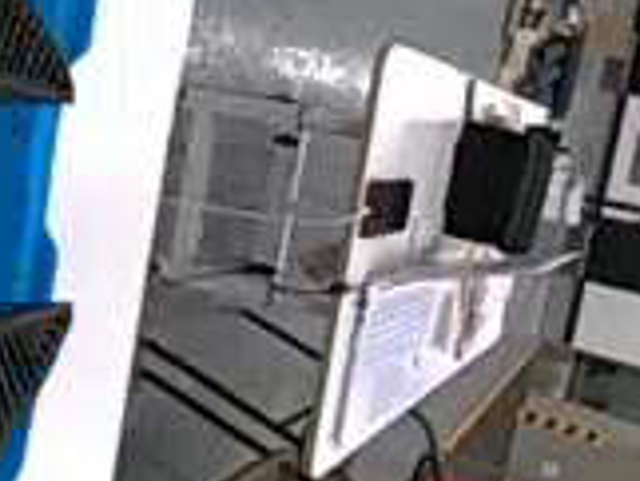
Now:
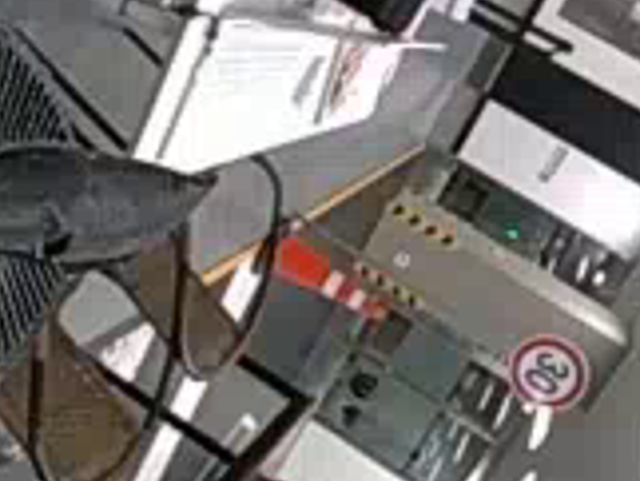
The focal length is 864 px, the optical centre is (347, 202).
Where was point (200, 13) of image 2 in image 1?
[350, 288]
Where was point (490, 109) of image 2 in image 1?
[590, 290]
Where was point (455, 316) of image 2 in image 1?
out of view
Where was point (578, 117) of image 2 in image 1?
out of view
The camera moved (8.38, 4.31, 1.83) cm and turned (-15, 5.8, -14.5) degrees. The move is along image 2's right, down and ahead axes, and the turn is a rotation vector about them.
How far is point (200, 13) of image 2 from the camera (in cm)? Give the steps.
In image 1: (350, 288)
Lens distortion: small
Corrected for the turn = (350, 288) rotated by (15, -5.8, 14.5) degrees = (269, 49)
Parallax in x = 269 − 200 = 69 px
Pixels from centre = 269 − 347 = -78 px
Depth = (focal length × move right − pixels from centre × move ahead) / parallax = (864 × 8.38 − (-78) × 1.83) / 69 = (7240.32 − (-142.74)) / 69 = 7383.06 / 69 = 107.0 cm
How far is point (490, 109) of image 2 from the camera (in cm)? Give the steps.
In image 1: (590, 290)
Lens distortion: small
Corrected for the turn = (590, 290) rotated by (15, -5.8, 14.5) degrees = (498, 111)
Parallax in x = 498 − 490 = 8 px, too small to triangulate
Estimated depth ≈ 934.7 cm
